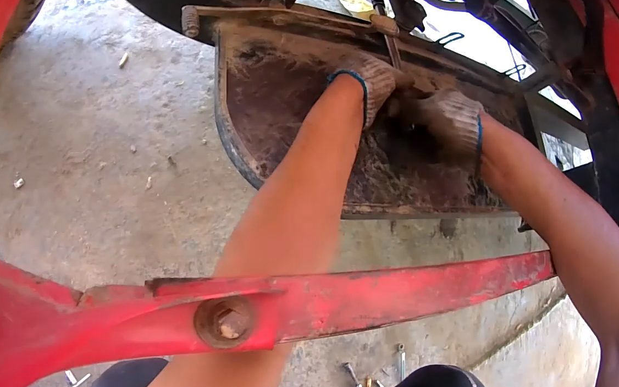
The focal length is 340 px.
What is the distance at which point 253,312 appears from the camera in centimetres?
11.8

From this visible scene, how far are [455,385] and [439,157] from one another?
28.1cm

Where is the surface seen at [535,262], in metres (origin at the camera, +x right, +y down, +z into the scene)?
(0.201, 0.056, 0.244)

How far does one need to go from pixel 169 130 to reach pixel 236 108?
0.320 metres

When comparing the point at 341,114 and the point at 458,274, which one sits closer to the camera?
the point at 458,274

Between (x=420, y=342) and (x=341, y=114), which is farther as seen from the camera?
(x=420, y=342)

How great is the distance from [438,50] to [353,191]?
32.3cm

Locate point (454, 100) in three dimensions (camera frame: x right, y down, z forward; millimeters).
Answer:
(164, -103, 344)

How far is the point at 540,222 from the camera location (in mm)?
272

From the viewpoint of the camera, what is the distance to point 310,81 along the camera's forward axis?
1.429ft

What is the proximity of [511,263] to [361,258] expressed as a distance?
539mm

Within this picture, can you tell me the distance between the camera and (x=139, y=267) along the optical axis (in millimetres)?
554

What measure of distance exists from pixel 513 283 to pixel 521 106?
59.8cm

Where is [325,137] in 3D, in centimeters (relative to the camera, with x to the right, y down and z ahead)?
(1.6, -5.3, 32.1)

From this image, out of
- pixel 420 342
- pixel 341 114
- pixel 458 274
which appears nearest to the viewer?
pixel 458 274

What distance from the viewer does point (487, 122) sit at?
12.58 inches

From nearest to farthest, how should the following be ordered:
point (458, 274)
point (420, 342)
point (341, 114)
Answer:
point (458, 274) → point (341, 114) → point (420, 342)

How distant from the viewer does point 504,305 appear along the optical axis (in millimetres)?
988

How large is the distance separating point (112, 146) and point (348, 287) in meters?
0.619

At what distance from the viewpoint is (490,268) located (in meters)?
0.202

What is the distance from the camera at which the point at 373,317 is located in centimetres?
14.9

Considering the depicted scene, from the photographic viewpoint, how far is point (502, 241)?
1018 mm
